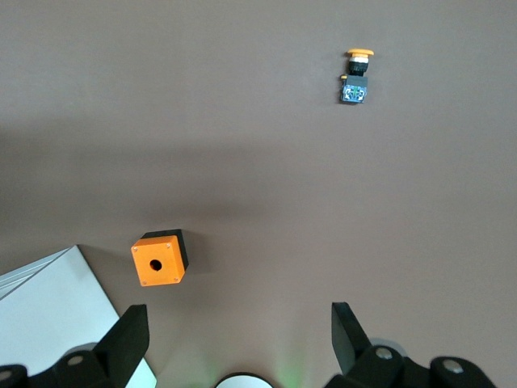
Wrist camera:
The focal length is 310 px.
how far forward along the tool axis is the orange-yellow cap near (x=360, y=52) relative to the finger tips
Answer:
33 cm from the fingertips.
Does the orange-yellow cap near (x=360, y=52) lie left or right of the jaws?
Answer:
Going by the photo, right.
